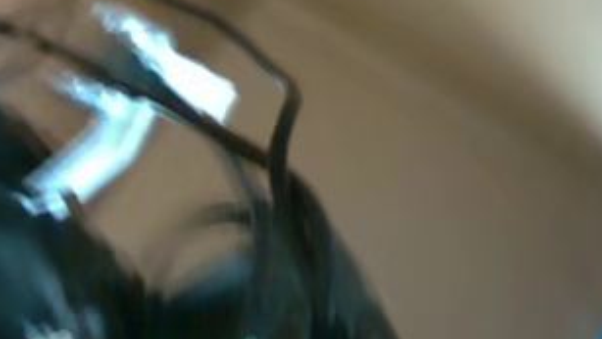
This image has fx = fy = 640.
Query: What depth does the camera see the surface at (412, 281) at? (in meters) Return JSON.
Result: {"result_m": 1.01}
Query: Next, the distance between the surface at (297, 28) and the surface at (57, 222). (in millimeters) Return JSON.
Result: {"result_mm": 889}
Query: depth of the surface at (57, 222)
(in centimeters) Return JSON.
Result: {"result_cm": 23}
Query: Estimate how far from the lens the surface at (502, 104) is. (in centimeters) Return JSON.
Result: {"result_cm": 105}
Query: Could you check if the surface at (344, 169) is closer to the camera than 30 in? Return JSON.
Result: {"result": false}
